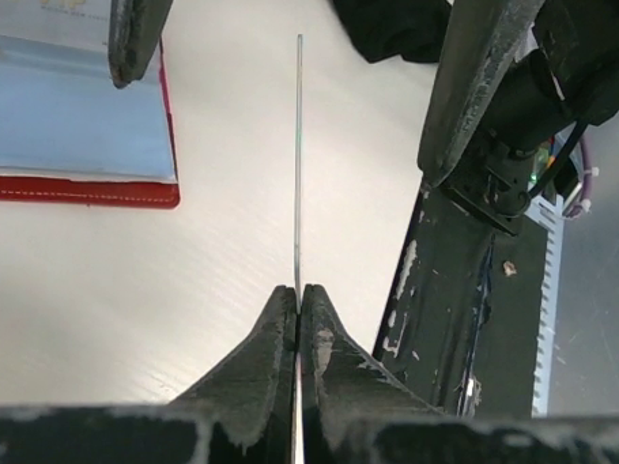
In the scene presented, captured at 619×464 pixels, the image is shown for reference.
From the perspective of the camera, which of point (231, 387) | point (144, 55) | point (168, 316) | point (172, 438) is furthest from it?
point (168, 316)

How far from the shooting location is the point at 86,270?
27.5cm

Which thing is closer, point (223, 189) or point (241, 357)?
point (241, 357)

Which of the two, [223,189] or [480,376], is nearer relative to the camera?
[223,189]

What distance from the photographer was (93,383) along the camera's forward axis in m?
0.256

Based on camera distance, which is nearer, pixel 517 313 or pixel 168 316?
pixel 168 316

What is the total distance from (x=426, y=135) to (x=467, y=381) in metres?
0.265

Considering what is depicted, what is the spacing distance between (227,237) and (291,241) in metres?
0.040

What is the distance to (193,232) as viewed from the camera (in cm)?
31.1

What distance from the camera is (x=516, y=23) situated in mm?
114

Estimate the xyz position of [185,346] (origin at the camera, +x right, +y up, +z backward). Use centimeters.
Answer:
(-6.0, -5.5, -28.4)

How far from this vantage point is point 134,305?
27.9cm

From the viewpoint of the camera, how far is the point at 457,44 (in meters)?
0.128

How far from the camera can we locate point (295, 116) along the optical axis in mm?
383

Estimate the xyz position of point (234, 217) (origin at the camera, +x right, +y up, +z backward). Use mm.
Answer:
(-42, 8, -327)

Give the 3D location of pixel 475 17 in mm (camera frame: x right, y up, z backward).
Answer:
(34, 44, -120)

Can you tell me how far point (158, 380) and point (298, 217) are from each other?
127 mm

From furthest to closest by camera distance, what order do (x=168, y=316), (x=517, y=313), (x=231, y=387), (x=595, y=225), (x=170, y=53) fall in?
1. (x=595, y=225)
2. (x=517, y=313)
3. (x=170, y=53)
4. (x=168, y=316)
5. (x=231, y=387)

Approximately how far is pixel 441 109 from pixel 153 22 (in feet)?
0.212

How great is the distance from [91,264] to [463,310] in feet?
0.762

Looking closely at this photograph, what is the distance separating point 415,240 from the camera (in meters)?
0.390

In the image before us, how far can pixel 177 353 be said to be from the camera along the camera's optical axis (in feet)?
0.920

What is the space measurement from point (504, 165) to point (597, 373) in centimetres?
16.6
